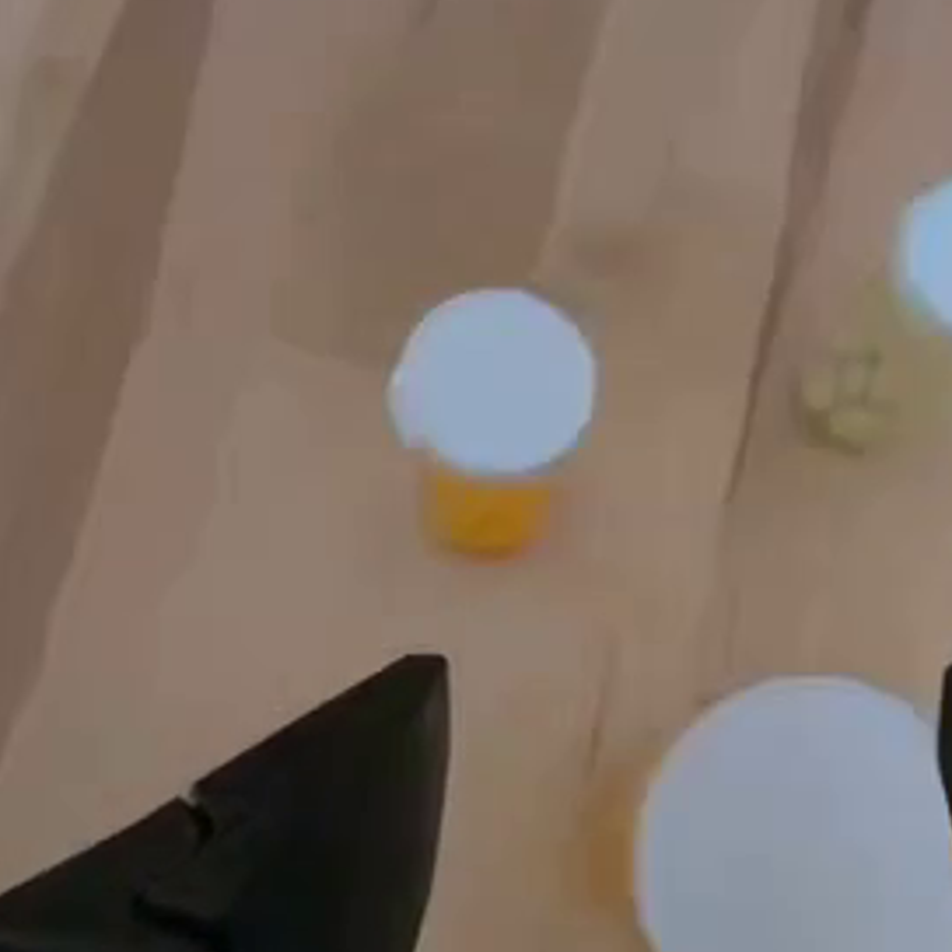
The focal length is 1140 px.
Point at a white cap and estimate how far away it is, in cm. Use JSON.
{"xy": [491, 390], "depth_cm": 16.4}
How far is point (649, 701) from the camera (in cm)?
21.0
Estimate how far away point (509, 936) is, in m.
0.20
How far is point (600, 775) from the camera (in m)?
0.21
